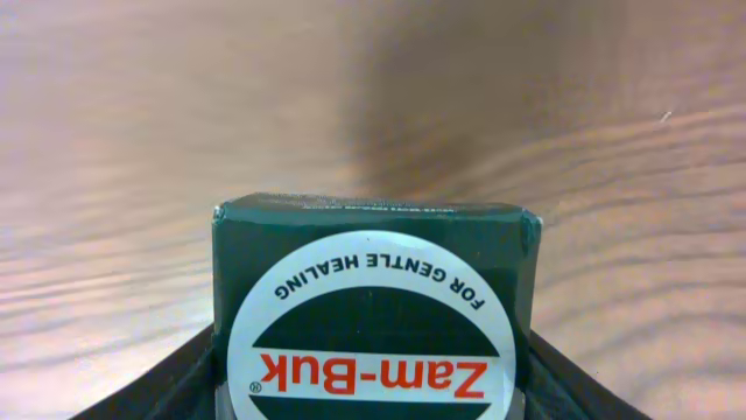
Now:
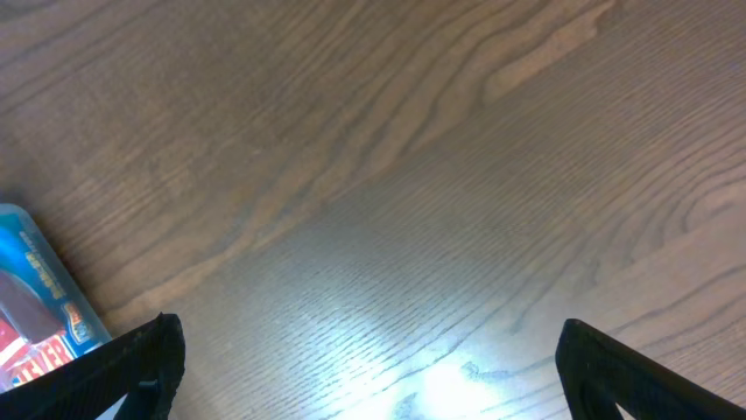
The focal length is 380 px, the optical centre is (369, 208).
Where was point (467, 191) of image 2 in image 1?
out of view
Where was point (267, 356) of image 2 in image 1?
out of view
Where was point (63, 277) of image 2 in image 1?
out of view
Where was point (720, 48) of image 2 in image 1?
out of view
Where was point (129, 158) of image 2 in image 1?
[33, 232]
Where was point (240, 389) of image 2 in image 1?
out of view
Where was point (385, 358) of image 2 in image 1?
out of view
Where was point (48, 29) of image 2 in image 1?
out of view
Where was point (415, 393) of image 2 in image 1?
out of view
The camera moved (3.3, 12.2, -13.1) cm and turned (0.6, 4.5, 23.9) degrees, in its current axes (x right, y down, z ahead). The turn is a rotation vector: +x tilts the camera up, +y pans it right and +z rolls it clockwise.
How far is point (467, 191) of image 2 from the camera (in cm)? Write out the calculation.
Match in image 1: out of view, so can't triangulate
Estimated depth ≈ 30.5 cm
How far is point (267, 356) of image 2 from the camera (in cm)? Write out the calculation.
Match in image 1: out of view, so can't triangulate
Estimated depth ≈ 32.5 cm
